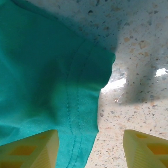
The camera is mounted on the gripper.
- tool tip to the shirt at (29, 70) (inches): 2.3
